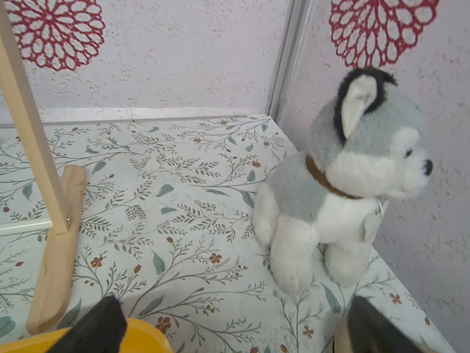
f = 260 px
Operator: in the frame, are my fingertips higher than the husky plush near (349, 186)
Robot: no
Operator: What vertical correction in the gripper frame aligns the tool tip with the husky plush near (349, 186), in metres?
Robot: 0.040 metres down
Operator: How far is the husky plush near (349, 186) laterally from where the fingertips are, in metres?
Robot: 0.106 metres to the right
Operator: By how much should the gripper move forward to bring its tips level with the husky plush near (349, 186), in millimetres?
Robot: 150 millimetres
